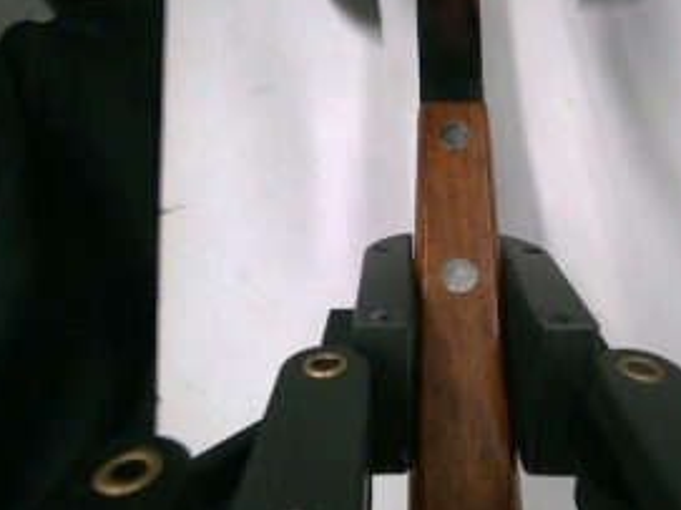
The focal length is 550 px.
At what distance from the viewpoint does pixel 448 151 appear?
0.095 m

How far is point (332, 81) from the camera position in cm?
16.1

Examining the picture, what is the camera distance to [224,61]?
17.0cm

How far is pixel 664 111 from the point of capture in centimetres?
14.0

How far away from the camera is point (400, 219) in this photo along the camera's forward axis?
0.138 m

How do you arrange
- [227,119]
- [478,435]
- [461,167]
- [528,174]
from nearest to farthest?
[478,435]
[461,167]
[528,174]
[227,119]

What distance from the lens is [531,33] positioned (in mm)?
155

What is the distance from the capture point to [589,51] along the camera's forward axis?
15.0 centimetres

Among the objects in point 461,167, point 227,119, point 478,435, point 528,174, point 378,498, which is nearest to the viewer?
point 478,435

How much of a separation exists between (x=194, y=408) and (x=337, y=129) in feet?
0.270

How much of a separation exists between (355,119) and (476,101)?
61 millimetres

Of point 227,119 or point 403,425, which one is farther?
point 227,119

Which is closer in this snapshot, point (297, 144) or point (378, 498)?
point (378, 498)

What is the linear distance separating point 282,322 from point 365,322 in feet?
0.221

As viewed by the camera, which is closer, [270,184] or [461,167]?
[461,167]

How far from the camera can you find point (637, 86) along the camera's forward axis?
144 mm

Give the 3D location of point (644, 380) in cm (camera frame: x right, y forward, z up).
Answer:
(3.6, 6.1, -1.5)

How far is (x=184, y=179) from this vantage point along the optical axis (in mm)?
156

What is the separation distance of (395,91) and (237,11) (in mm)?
61

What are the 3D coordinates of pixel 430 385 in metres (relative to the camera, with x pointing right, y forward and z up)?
(0.013, 0.075, -0.018)

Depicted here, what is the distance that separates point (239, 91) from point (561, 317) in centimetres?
12.6

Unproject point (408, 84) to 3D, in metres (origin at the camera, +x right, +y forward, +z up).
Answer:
(0.020, 0.156, 0.050)

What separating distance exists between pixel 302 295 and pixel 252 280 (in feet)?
0.046
